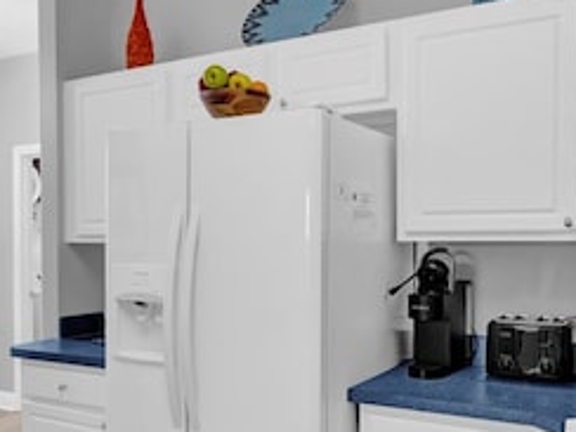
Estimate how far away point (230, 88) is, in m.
2.324
